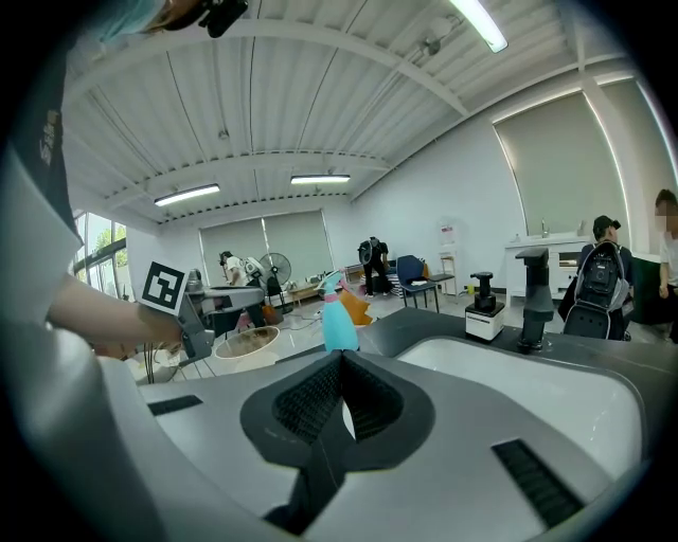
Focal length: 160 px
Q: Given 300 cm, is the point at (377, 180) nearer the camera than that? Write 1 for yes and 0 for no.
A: 0
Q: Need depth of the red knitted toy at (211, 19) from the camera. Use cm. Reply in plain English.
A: I can't spot any red knitted toy.
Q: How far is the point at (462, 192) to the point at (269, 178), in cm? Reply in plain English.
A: ~369 cm
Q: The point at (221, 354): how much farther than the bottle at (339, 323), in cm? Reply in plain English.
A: It's 77 cm deeper.
